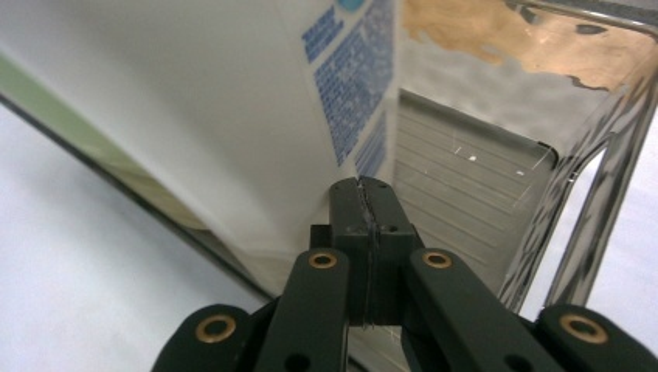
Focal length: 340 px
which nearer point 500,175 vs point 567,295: Point 567,295.
